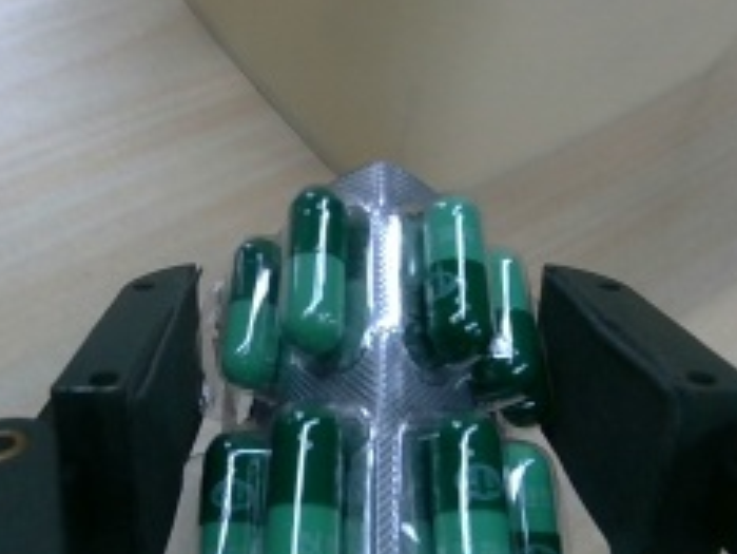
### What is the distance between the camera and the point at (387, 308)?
3.6 inches

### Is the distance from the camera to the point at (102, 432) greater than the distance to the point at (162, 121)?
No

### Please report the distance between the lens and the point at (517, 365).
3.6 inches

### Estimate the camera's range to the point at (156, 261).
6.1 inches

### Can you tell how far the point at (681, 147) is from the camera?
7.7 inches

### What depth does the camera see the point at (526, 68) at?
5.9 inches

